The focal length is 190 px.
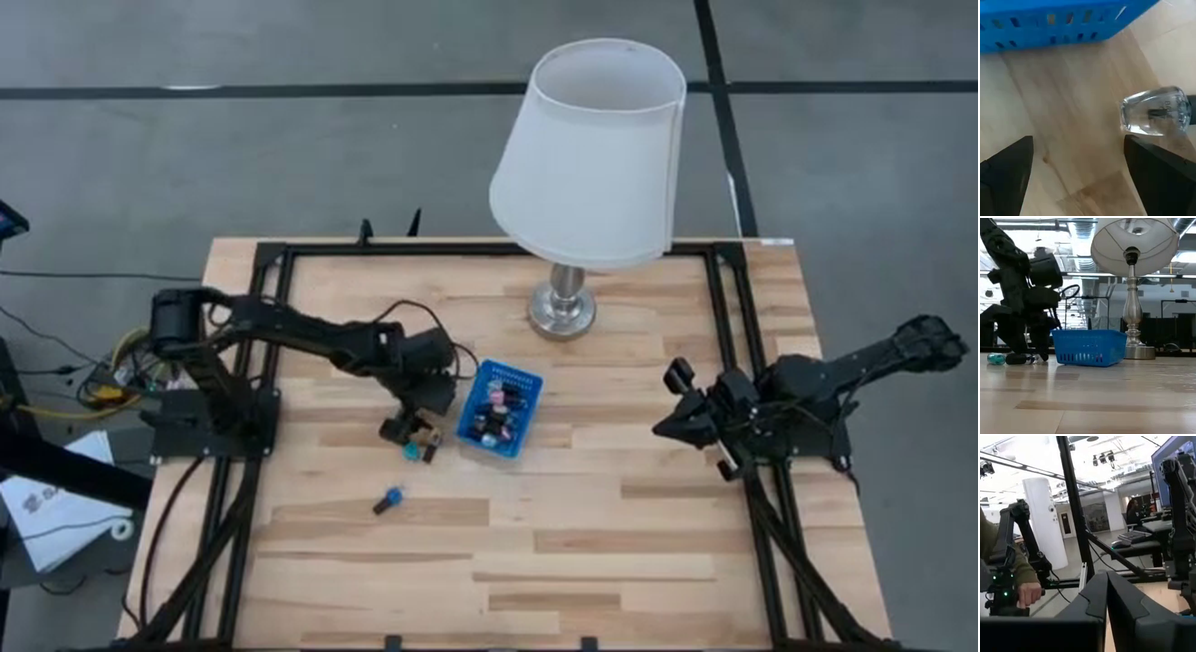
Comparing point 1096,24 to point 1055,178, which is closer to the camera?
point 1096,24

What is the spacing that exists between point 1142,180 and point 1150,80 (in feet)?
0.186

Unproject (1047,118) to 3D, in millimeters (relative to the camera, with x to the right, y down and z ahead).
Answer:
(-23, 6, 108)

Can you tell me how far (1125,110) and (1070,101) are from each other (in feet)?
0.100

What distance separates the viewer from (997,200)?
5.8cm

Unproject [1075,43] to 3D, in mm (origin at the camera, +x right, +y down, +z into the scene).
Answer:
(-8, -37, 113)

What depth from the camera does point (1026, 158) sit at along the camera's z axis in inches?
3.45

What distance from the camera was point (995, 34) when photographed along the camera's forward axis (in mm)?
80

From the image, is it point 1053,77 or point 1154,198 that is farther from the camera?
point 1053,77

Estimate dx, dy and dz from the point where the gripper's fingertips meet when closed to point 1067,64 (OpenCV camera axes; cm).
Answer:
(-0.8, -4.5, 0.3)

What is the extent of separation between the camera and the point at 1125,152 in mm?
108

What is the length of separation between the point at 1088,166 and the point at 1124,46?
72 millimetres

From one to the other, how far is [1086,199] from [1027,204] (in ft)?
0.107

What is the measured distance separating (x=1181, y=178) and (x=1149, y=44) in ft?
0.263

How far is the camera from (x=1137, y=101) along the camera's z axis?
10.7cm

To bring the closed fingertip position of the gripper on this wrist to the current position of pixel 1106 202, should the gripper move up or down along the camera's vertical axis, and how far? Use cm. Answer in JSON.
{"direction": "down", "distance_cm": 3.2}

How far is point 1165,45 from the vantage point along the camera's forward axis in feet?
0.395

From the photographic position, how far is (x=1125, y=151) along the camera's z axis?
0.355 ft

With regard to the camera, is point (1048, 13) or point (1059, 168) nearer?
point (1048, 13)

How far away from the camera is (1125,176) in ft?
0.362

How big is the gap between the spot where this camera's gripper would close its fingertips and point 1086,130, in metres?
0.008

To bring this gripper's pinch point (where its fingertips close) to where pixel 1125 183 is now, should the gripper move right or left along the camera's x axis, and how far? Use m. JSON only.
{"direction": "right", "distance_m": 0.025}

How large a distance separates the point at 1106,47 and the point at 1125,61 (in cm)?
1.4

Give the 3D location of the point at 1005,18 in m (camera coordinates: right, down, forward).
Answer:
(-0.029, -0.031, 0.064)

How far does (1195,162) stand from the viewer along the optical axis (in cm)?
11.5
